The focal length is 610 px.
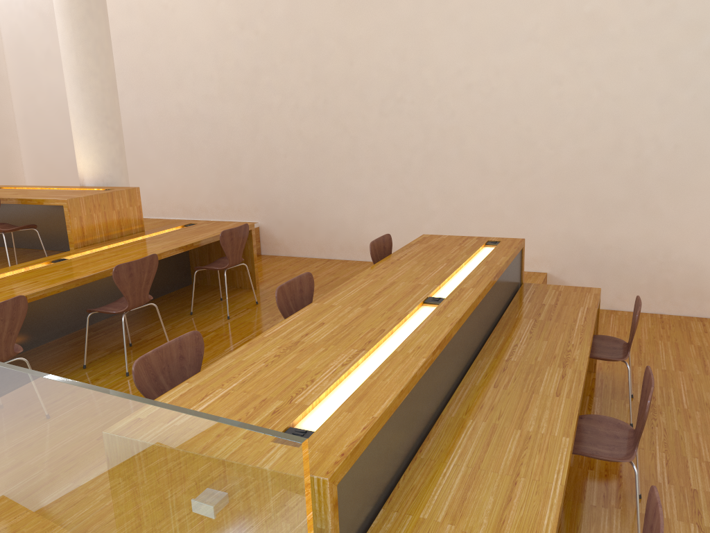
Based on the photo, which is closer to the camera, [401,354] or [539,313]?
[401,354]

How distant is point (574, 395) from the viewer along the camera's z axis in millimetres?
2666

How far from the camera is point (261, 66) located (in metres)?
6.49

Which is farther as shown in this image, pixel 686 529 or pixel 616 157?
pixel 616 157

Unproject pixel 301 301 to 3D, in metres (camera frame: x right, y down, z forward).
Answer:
(-0.28, 0.19, 3.25)

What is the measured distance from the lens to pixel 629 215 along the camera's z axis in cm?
538

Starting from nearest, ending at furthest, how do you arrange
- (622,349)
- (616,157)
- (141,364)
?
(141,364) → (622,349) → (616,157)

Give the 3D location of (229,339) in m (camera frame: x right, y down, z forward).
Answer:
(-0.89, 0.52, 4.35)

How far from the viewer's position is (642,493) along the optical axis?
2961mm

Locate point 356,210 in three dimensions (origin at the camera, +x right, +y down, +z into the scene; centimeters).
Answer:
(1, -58, 643)

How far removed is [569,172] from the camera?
5.50 meters

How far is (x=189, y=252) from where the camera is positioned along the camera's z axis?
5.81 meters

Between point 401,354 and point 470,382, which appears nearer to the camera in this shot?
point 401,354

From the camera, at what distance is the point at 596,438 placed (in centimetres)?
276

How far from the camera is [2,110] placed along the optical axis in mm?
7955

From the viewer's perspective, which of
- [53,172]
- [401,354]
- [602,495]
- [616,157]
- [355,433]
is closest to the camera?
[355,433]

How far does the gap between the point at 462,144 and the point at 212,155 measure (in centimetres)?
289

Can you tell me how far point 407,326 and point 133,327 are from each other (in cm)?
274

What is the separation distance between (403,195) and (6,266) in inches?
144

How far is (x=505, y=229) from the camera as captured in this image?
5.85 meters

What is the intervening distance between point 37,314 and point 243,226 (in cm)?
160

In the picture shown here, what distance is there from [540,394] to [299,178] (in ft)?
14.5

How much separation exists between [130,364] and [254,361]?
196 cm
